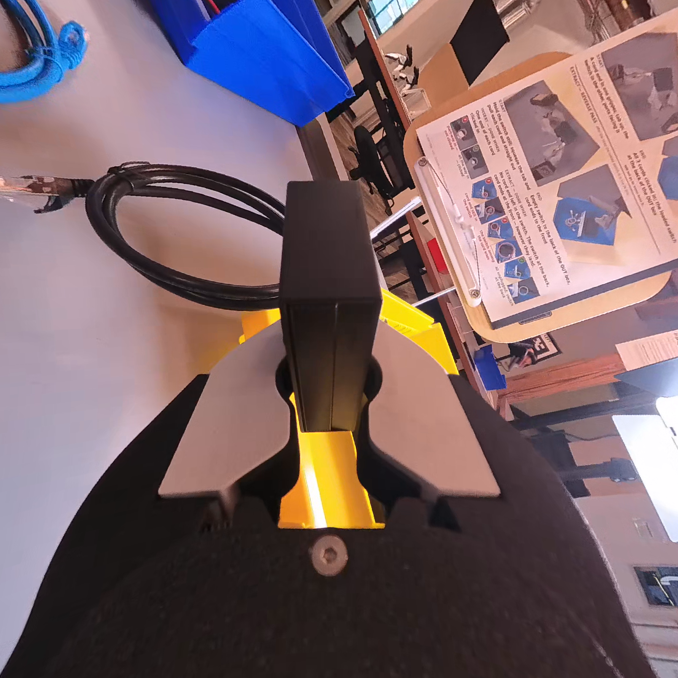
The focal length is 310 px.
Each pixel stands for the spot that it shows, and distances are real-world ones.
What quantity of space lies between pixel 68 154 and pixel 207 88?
22.4 cm

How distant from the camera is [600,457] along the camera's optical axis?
3.381m

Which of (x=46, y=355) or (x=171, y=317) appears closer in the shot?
(x=46, y=355)

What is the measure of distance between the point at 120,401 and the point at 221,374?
103 millimetres

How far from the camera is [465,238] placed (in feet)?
1.365

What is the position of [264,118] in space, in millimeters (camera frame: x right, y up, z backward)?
(-103, 307, -425)

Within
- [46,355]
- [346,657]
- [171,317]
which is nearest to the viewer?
[346,657]

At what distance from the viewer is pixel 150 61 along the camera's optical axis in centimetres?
26.5

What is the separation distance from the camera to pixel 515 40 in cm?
397.4

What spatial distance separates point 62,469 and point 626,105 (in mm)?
637

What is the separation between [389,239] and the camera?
9.510 feet

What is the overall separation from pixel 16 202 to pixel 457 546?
0.742 feet

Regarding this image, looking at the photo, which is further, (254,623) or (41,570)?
(41,570)

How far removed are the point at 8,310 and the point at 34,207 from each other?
2.31 inches

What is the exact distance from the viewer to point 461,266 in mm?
402

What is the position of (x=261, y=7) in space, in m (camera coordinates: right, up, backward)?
(-0.069, 0.296, -0.273)

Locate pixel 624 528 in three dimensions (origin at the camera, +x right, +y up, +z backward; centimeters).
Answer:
(336.6, -223.7, -370.5)

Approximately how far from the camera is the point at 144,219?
206 millimetres

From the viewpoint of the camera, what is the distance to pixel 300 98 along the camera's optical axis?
44.3 centimetres

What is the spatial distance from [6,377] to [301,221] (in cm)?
14.3

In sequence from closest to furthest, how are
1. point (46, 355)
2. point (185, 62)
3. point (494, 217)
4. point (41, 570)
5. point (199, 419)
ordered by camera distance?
1. point (199, 419)
2. point (41, 570)
3. point (46, 355)
4. point (185, 62)
5. point (494, 217)

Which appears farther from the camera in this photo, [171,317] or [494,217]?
[494,217]

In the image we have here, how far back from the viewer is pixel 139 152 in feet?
0.727
